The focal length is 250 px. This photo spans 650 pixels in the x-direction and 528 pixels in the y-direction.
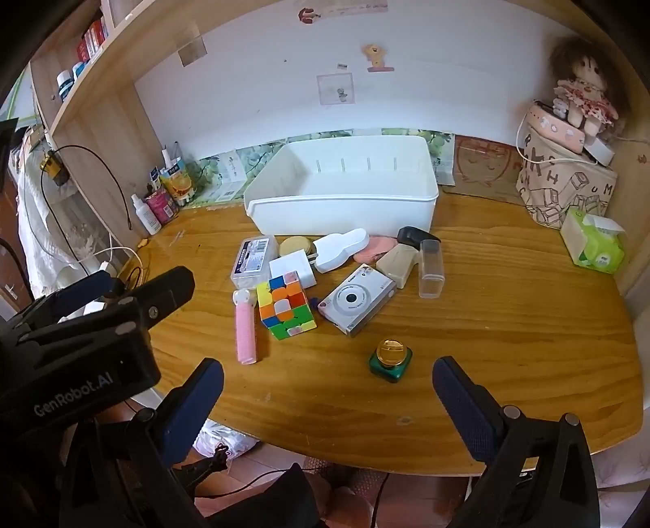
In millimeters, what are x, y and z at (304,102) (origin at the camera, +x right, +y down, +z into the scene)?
(-54, -392, 426)

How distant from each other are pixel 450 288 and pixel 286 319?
218mm

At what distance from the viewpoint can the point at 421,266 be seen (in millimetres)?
293

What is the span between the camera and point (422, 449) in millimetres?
205

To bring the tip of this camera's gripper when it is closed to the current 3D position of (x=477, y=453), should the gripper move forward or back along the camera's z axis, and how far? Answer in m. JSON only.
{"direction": "back", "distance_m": 0.068}

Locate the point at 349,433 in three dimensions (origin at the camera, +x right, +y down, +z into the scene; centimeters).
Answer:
(2.1, 15.4, 23.1)

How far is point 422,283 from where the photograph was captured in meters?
0.289

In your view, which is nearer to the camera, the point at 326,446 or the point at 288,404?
the point at 326,446

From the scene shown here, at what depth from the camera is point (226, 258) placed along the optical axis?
0.438 metres

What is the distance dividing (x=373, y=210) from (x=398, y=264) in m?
0.084

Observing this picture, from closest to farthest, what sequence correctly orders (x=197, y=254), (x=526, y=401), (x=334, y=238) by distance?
(x=526, y=401) → (x=334, y=238) → (x=197, y=254)

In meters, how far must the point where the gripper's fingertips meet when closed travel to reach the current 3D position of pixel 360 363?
0.161

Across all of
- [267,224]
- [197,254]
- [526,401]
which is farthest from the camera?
[197,254]

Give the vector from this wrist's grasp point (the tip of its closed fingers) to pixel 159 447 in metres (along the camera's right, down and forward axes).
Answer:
(-0.054, 0.014, -0.076)

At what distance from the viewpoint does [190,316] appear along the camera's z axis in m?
0.369

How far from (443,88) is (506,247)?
1.059 feet

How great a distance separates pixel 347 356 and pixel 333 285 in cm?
10.8

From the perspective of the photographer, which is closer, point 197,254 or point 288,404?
point 288,404

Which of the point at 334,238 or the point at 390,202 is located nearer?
the point at 390,202

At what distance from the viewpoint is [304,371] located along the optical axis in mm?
283

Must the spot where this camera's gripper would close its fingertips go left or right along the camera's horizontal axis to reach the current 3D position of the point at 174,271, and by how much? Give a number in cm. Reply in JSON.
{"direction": "left", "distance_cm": 7.6}

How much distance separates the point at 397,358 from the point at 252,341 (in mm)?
178

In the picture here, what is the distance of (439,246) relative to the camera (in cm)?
30.1

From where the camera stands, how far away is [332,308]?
30.7cm

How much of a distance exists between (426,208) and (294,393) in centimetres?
29.0

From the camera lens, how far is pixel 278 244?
1.348 ft

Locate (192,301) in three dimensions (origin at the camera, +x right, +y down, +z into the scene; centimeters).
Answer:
(-23.7, 2.5, 38.7)
